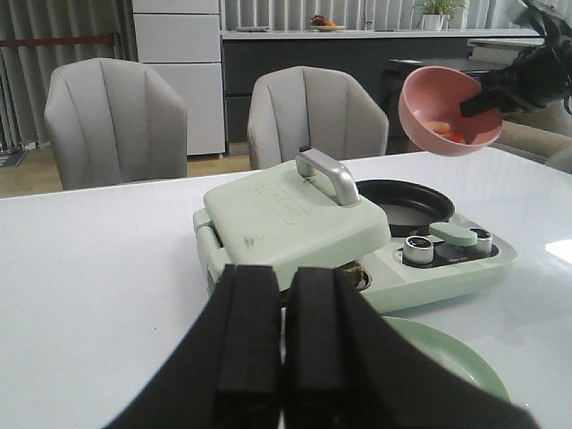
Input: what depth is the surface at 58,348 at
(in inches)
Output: approx. 18 in
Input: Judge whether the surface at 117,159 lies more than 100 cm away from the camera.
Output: yep
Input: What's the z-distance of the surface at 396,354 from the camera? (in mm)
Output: approx. 75 mm
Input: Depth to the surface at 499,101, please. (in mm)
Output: approx. 535 mm
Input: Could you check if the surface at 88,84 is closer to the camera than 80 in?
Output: yep
